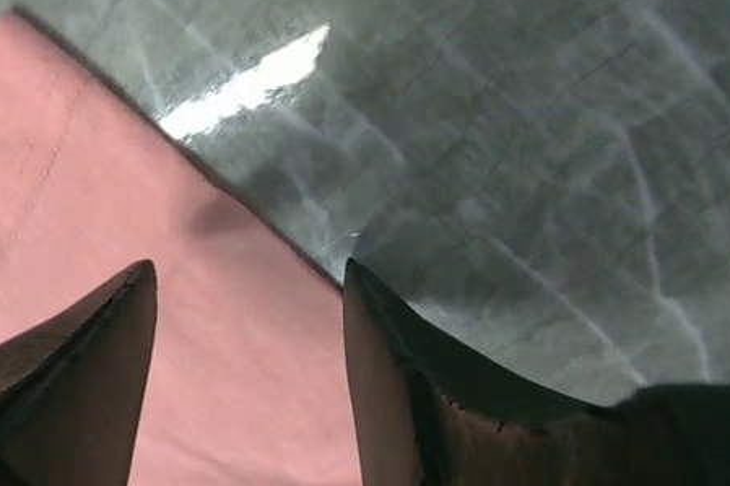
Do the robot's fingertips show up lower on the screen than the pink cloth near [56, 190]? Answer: Yep.
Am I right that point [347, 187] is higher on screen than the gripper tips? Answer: Yep.
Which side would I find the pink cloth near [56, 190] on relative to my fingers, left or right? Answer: Left!
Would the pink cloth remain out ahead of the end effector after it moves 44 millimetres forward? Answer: Nope.
